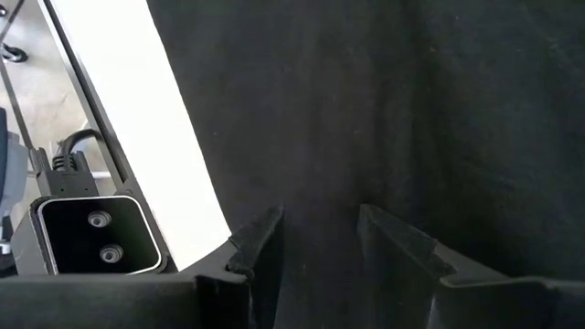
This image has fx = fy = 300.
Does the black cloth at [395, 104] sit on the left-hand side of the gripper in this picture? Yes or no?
no
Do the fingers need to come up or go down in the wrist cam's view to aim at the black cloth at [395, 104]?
up
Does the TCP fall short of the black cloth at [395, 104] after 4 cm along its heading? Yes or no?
no
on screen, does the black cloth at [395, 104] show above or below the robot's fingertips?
above
